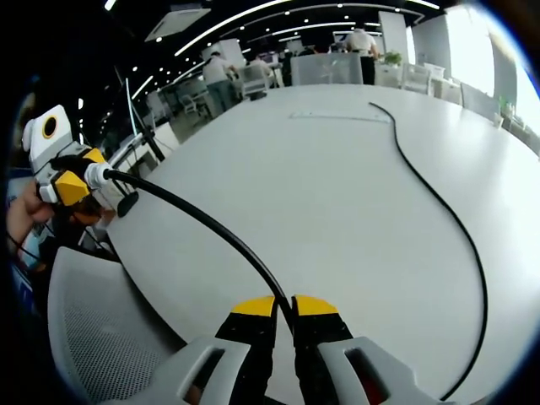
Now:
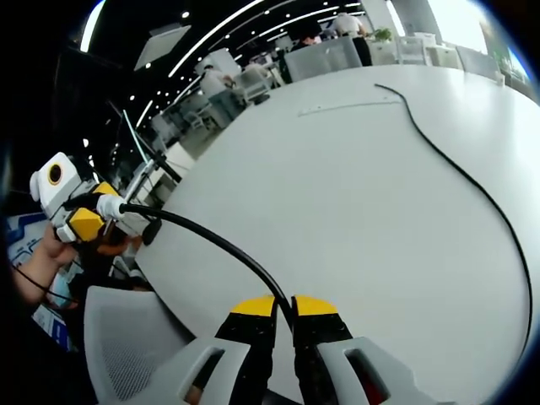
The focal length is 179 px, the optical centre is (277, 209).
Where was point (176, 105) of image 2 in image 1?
[174, 85]
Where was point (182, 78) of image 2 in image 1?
[187, 59]
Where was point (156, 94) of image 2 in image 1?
[158, 71]
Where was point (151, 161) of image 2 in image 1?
[140, 135]
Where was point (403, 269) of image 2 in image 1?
[363, 271]
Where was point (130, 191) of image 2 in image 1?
[113, 161]
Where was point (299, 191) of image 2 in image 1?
[275, 187]
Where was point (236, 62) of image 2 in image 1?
[243, 54]
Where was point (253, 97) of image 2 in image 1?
[251, 93]
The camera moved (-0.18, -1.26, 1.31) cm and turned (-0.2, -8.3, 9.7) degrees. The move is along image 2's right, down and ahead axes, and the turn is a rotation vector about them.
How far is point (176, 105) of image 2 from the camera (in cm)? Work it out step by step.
Same point in image 1: (174, 85)
Lens distortion: too large to triangulate
Estimated depth ≈ 414.0 cm
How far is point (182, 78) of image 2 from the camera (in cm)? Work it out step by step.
Same point in image 1: (187, 59)
Lens distortion: too large to triangulate
Estimated depth ≈ 393.6 cm
